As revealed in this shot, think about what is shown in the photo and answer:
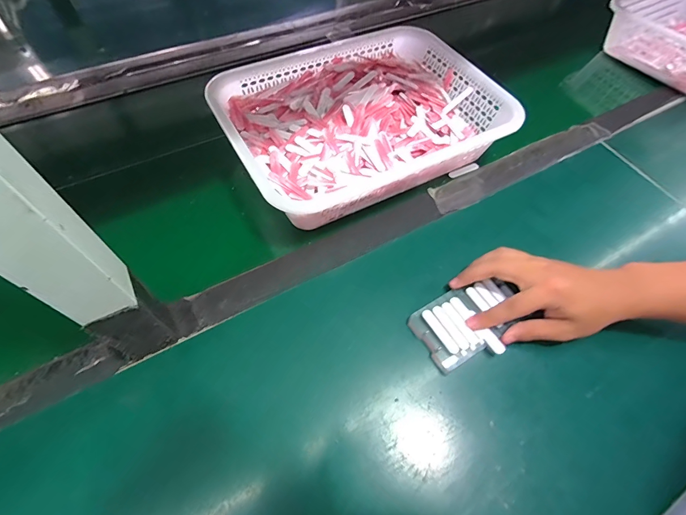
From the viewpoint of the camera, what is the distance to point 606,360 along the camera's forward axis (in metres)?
0.36

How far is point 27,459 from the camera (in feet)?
0.98

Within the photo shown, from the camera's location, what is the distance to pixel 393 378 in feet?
1.15

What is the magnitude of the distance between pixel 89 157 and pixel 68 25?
2.121 ft

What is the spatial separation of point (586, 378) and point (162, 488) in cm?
40.8

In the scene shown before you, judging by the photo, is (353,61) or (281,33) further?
(281,33)

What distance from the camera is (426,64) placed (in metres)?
0.56

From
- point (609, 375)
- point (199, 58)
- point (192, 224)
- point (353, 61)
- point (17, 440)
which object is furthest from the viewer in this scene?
point (199, 58)

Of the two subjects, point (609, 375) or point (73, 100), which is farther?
point (73, 100)

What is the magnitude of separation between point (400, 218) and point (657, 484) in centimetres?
35.9

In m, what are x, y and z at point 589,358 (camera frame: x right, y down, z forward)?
(0.257, 0.105, 0.364)

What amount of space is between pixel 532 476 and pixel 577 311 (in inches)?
6.18

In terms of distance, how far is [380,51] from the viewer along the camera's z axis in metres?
0.55

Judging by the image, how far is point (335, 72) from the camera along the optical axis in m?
0.50

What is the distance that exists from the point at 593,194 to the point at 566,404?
12.35 inches

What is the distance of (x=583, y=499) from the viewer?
0.31m

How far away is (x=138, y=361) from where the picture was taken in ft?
1.12

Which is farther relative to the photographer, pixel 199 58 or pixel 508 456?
pixel 199 58

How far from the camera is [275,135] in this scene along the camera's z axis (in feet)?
1.48

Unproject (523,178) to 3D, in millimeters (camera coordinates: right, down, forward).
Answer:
(254, -111, 492)

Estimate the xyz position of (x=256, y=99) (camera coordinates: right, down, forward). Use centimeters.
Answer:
(-12.0, -21.9, 48.3)

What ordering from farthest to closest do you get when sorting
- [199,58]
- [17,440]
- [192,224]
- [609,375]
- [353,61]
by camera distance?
1. [199,58]
2. [353,61]
3. [192,224]
4. [609,375]
5. [17,440]

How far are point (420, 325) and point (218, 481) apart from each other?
234 millimetres
